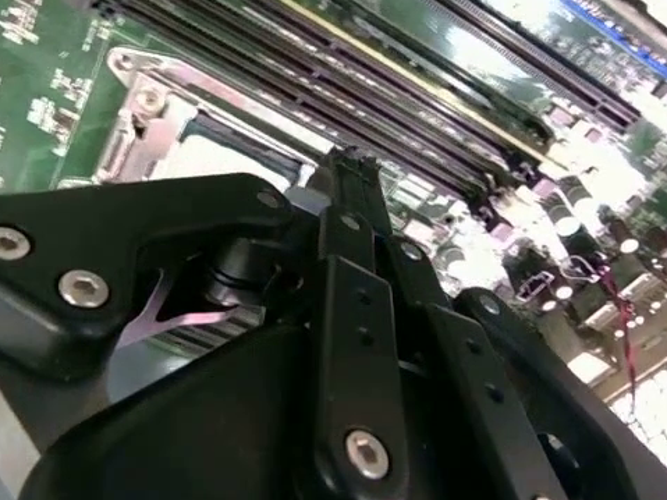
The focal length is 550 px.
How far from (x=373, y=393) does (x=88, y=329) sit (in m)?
0.037

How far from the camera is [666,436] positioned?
0.640 feet

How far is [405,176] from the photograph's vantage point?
0.642 ft

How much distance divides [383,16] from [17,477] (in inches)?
5.74

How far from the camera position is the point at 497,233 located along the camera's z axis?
0.619 ft

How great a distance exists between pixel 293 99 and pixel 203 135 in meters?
0.031

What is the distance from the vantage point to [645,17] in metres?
0.097

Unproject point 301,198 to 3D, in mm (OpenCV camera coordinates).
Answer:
(-8, -12, 131)

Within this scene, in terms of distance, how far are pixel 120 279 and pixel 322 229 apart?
0.048 meters

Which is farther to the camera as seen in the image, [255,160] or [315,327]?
[255,160]

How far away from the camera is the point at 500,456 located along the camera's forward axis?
73 mm

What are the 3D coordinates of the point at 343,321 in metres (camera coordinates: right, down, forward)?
(0.001, 0.011, 0.084)

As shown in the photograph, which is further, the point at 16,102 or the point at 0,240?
the point at 16,102

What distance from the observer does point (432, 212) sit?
20.6 cm

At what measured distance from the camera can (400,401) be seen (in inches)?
2.95

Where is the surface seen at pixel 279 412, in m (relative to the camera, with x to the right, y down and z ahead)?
(-0.007, 0.021, 0.073)

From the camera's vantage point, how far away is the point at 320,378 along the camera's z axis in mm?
73

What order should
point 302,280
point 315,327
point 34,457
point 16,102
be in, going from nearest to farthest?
point 34,457, point 315,327, point 302,280, point 16,102

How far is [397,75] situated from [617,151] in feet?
0.275

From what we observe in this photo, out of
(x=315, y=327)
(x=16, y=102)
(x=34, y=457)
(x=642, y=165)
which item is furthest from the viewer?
(x=642, y=165)

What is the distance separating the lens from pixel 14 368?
0.226ft

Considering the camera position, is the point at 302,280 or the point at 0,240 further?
the point at 302,280

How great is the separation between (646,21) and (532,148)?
0.197 ft
